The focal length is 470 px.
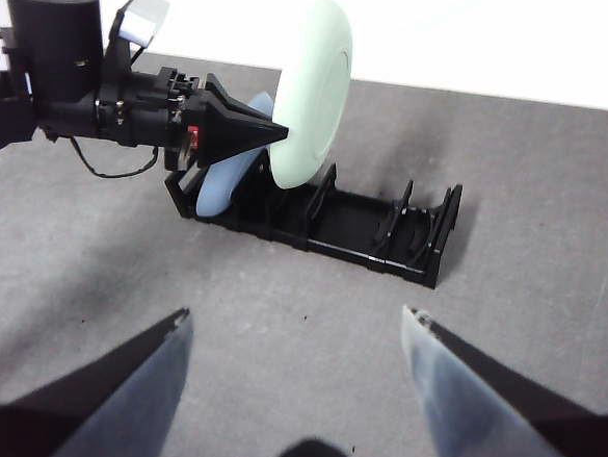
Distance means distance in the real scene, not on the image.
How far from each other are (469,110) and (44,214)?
28.61 inches

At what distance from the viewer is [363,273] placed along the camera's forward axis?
0.623 metres

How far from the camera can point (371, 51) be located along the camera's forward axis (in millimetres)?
857

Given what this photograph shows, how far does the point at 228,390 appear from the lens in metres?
0.544

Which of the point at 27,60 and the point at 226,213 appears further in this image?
the point at 226,213

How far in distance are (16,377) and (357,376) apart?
0.422 m

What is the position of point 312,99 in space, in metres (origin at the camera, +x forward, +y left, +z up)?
(0.456, -0.008, 0.126)

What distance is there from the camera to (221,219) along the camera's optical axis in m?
0.691

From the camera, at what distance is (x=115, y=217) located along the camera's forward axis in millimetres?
744

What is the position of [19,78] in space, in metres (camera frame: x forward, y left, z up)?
(0.386, 0.233, 0.122)

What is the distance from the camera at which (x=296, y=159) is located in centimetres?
50.3

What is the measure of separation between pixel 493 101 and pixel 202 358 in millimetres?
635

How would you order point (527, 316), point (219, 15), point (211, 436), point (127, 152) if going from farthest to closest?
point (219, 15), point (127, 152), point (527, 316), point (211, 436)

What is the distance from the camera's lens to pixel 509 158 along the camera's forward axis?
0.721 metres

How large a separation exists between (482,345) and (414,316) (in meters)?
0.464

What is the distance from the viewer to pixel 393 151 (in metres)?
0.764

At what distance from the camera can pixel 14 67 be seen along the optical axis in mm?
382

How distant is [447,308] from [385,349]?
0.311ft

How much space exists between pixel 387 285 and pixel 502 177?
10.11 inches

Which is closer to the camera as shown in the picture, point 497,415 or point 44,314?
point 497,415

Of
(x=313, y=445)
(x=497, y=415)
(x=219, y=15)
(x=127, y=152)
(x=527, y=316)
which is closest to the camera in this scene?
(x=497, y=415)

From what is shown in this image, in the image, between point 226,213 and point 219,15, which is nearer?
point 226,213

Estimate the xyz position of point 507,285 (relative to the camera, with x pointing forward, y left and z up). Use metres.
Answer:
(0.585, -0.254, -0.071)
